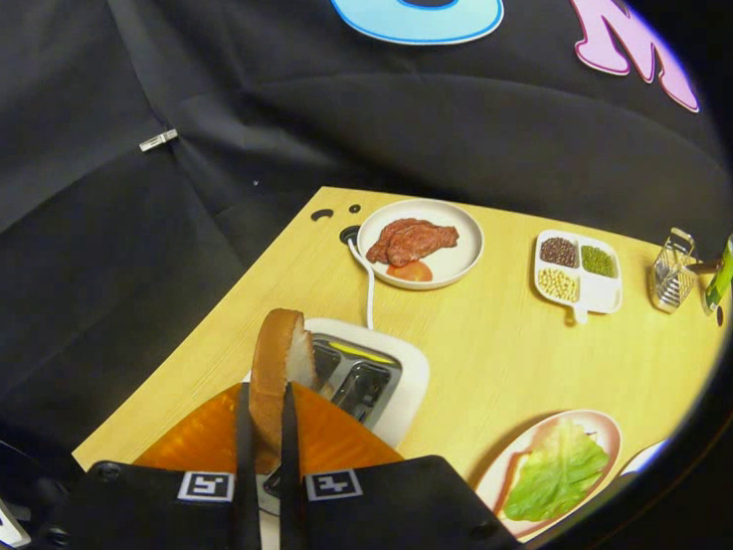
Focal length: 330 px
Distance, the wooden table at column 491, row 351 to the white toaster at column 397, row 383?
approx. 23.0 centimetres

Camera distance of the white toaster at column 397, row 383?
approx. 20.5 centimetres

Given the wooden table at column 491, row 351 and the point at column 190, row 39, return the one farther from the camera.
the point at column 190, row 39

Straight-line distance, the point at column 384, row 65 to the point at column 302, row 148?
approx. 30.8 centimetres

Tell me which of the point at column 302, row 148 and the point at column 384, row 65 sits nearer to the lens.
the point at column 384, row 65

